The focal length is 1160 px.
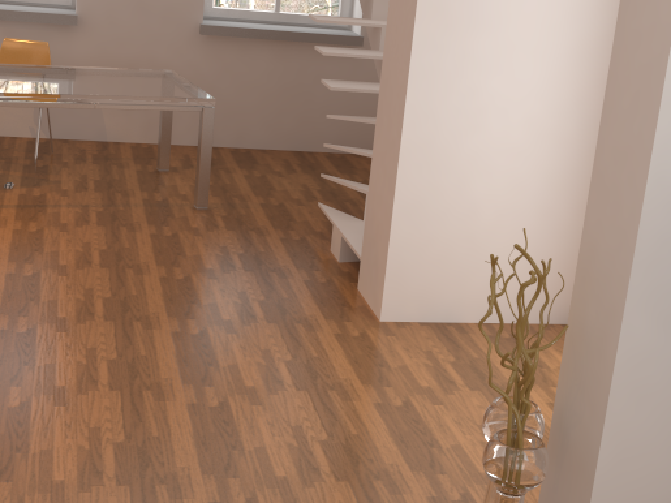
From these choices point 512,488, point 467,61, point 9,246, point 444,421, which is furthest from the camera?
point 9,246

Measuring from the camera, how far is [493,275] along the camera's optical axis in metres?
3.44

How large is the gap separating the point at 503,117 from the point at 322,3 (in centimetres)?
606

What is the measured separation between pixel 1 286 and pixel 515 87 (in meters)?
2.79

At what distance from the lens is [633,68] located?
3.38 metres

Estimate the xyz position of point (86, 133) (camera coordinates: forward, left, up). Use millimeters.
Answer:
(9278, 2001, 949)

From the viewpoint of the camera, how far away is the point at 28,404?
465 cm

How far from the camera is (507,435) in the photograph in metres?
3.49

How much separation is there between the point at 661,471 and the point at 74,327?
2938mm

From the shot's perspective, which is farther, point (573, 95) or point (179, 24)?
point (179, 24)

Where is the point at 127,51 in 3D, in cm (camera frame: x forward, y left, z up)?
(915, 166, 159)

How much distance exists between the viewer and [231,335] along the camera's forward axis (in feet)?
18.3

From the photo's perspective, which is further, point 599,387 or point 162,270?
point 162,270

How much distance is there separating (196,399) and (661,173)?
233 centimetres

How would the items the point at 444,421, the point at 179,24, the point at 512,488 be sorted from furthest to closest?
the point at 179,24, the point at 444,421, the point at 512,488

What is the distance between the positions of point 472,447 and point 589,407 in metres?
1.13

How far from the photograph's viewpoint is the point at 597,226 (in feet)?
11.8

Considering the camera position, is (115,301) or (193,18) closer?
(115,301)

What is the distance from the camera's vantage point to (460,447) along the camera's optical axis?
467 centimetres

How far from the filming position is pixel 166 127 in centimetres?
844

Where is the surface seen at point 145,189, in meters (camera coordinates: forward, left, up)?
(8.01, 1.32, 0.43)

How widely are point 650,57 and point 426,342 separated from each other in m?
2.70

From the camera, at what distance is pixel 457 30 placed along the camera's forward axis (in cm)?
557
